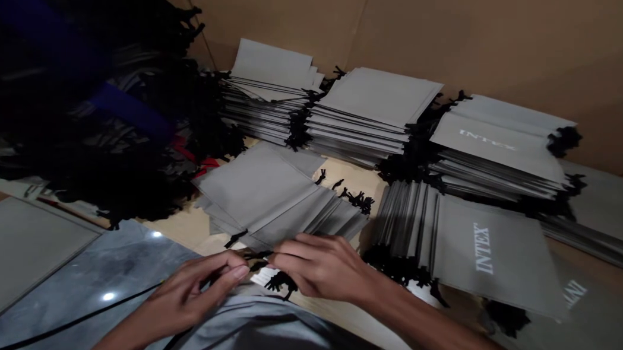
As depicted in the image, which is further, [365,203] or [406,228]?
[365,203]

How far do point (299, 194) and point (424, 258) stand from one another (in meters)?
0.225

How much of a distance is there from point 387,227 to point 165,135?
14.93 inches

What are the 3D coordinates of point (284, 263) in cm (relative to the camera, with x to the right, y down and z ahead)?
(-3.1, 13.4, 21.5)

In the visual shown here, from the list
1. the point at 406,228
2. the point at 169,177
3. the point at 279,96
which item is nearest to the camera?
the point at 406,228

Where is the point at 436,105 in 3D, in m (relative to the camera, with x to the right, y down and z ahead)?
(0.274, -0.202, 0.409)

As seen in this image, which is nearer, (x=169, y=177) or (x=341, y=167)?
(x=169, y=177)

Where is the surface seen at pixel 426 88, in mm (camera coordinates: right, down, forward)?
(216, -216, 351)

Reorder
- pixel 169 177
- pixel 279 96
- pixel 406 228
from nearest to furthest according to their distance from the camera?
1. pixel 406 228
2. pixel 169 177
3. pixel 279 96

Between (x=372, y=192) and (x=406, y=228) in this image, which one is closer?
(x=406, y=228)

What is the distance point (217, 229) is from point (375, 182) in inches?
12.83

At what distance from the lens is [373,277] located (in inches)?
9.34

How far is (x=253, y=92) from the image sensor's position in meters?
0.361

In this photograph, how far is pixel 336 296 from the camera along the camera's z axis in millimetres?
218

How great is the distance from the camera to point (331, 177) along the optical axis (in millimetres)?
402

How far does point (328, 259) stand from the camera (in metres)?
0.218

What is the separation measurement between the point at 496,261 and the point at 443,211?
112 mm

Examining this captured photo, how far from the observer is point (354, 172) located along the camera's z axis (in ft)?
1.369

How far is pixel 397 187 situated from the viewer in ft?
1.205

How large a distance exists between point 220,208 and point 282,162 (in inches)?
6.45

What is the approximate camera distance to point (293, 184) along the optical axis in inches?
14.18

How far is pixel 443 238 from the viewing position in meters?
0.286

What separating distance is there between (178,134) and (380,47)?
0.537 m
